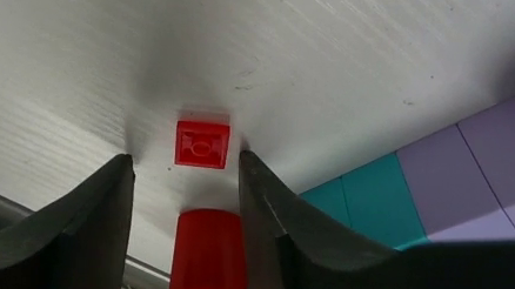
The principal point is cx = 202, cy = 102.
Q1. What move, in centimetres along the camera axes (x right, y down, z forward), would bring the gripper's fingertips exactly to the tiny red square plastic chip?
A1. [0.5, -0.8, -0.7]

